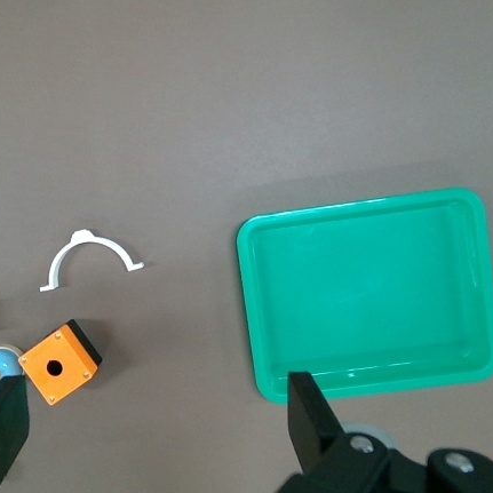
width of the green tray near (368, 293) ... 0.331 m
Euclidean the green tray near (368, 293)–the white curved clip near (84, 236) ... 0.411 m
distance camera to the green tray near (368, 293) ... 0.623 m
